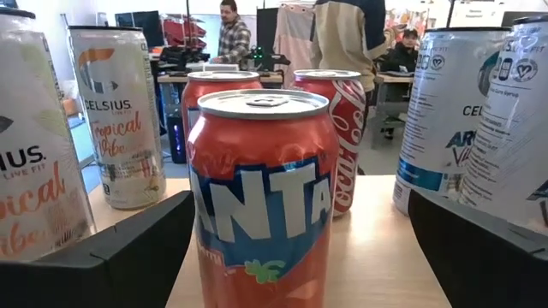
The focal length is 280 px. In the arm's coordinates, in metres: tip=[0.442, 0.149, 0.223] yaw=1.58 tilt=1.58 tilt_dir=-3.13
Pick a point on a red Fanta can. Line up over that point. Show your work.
Red Fanta can: at (263, 144)
Going straight down, the gripper lands at: (301, 204)
Error right in the image ≈ -0.016 m
Error up in the image ≈ -0.009 m, ignoring height (the point only appears above the landing spot because of the viewpoint)
Image right, in the arm's axes = (cos(yaw), sin(yaw)) = (cos(1.58), sin(1.58)) = (-0.009, 1.000)
Image up, in the arm's axes = (-sin(yaw), cos(yaw)) = (-1.000, -0.009)
Move = error right × image right + error up × image up = -0.016 × (-0.009, 1.000) + (-0.009) × (-1.000, -0.009) = (0.009, -0.016) m
Target = tip + move = (0.442, 0.149) + (0.009, -0.016) = (0.451, 0.133) m
Distance to move = √(0.009² + (-0.016)²) = 0.018 m
Already lined up (within 0.02 m)? 0.018 < 0.02, so yes
